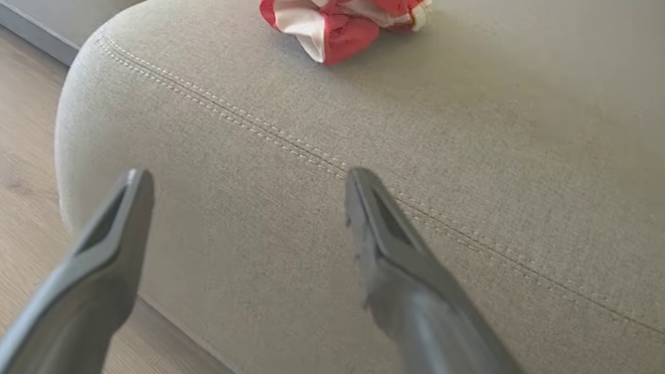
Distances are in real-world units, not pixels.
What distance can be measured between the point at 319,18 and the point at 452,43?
14.3cm

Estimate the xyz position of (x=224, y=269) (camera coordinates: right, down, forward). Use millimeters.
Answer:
(-83, 63, 376)

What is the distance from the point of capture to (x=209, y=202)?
35.6 centimetres

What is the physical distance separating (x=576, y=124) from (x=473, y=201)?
12.4cm

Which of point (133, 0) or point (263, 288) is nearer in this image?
point (263, 288)

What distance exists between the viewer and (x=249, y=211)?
0.343 metres

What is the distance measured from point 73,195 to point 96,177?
0.197 ft

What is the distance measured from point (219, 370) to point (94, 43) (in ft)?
1.191

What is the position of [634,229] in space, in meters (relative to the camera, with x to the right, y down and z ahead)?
(0.179, 0.024, 0.319)

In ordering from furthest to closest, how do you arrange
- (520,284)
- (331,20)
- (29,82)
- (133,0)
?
(29,82), (133,0), (331,20), (520,284)

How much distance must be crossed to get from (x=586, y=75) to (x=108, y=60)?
0.408 metres

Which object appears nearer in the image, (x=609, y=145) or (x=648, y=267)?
(x=648, y=267)

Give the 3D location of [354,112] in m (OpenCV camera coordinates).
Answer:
(0.015, -0.052, 0.346)

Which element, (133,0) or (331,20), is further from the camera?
(133,0)

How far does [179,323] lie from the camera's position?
44.5 centimetres

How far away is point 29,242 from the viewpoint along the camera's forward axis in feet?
1.978

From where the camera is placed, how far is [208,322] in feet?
1.373

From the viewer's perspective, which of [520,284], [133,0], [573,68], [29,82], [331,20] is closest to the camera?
[520,284]

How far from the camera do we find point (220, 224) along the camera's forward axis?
0.359 metres

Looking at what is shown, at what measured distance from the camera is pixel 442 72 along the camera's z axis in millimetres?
393

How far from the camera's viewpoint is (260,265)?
35.6 cm

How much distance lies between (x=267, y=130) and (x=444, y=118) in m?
0.126

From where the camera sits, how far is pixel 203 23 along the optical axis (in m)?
0.393
